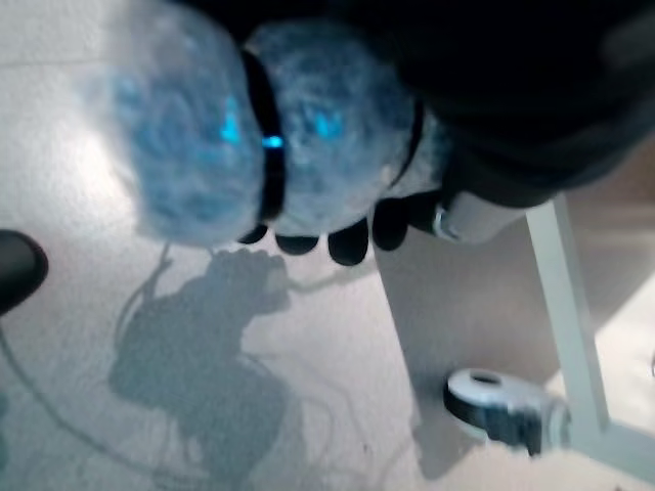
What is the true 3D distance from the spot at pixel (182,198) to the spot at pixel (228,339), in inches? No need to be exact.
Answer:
12
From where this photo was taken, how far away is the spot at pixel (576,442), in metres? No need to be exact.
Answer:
0.38
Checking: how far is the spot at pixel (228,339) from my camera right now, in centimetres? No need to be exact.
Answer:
36
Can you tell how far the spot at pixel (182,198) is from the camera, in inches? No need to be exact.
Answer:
3
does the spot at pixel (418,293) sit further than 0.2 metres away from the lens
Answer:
Yes
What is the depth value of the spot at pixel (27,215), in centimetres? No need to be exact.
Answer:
29
